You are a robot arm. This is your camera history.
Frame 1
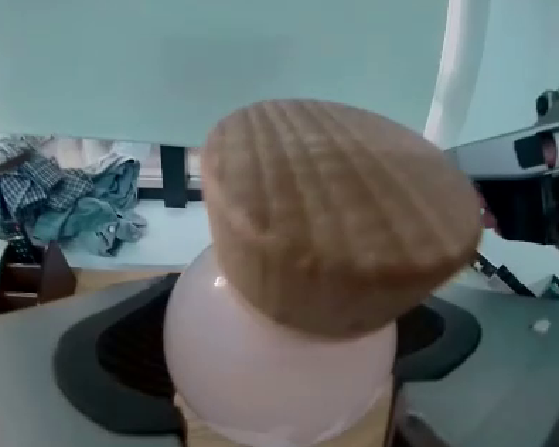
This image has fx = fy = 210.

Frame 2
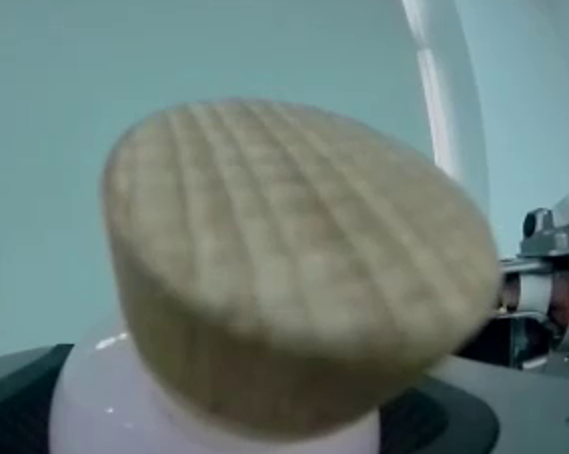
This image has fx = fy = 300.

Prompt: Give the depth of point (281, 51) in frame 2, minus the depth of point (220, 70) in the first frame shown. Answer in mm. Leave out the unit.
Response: 336

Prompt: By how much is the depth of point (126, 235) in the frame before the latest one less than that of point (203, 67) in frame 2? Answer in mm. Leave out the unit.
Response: 175

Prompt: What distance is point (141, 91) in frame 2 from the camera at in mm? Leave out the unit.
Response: 651

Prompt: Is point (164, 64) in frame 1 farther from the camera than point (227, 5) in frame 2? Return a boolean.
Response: false

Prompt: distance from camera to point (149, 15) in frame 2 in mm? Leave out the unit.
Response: 642

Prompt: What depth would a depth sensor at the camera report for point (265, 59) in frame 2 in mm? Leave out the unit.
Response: 765

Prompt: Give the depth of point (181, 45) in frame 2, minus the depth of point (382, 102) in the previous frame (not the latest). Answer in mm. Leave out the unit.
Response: 90

